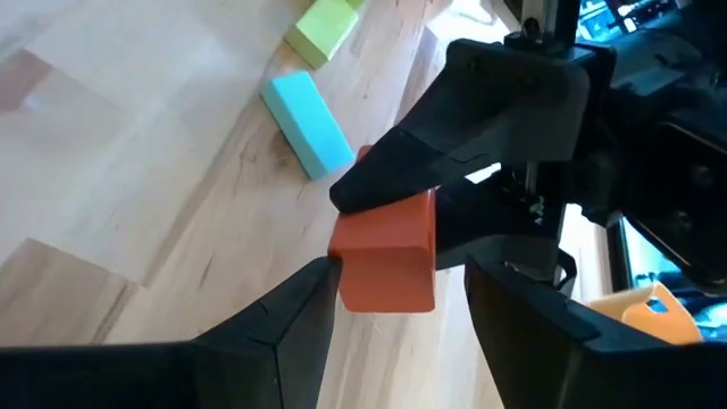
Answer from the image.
Operator: At what distance from the camera does the blue block appear in m?
Robot: 0.204 meters.
Operator: How long is the blue block, measured along its longest visible side in m?
Robot: 0.059 meters.
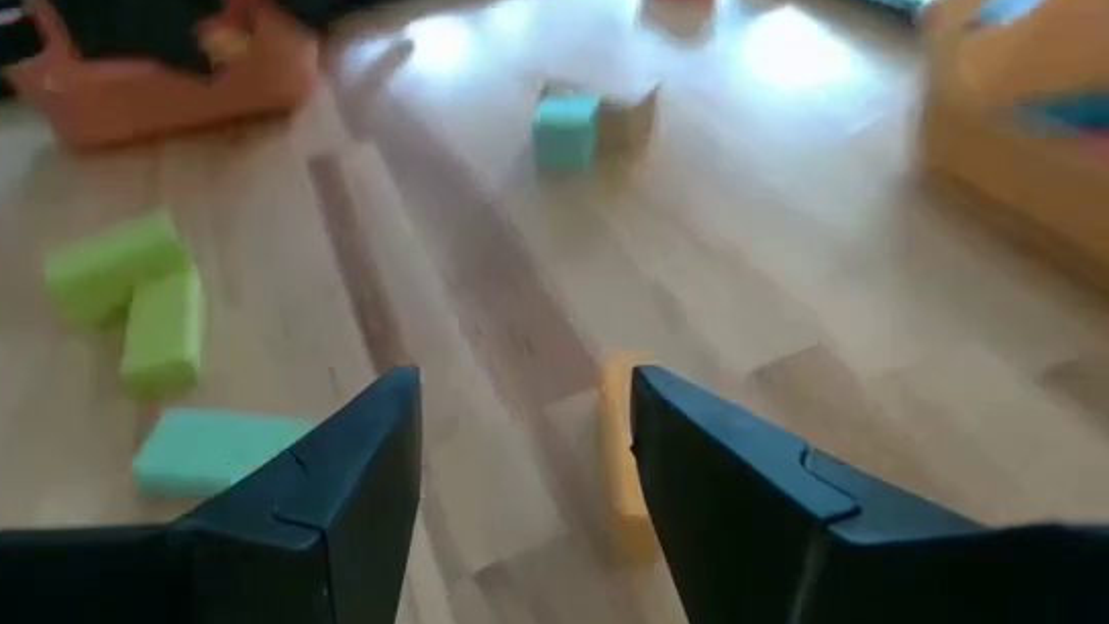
Operator: At what distance from the camera does the teal block at x=565, y=131 appear in m?
Robot: 0.350 meters.
